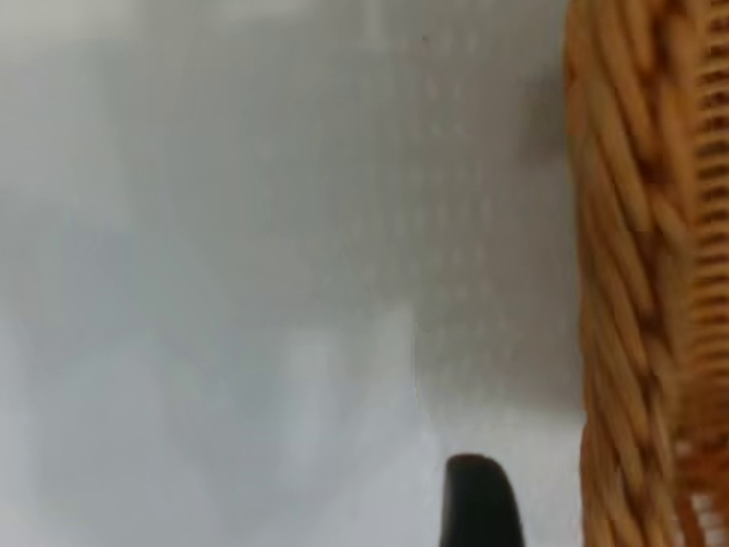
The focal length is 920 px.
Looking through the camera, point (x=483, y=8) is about 22.1 centimeters away.
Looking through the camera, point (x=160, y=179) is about 22.3 centimeters away.
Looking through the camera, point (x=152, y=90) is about 21.5 centimeters away.
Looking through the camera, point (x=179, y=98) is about 21.7 centimeters away.
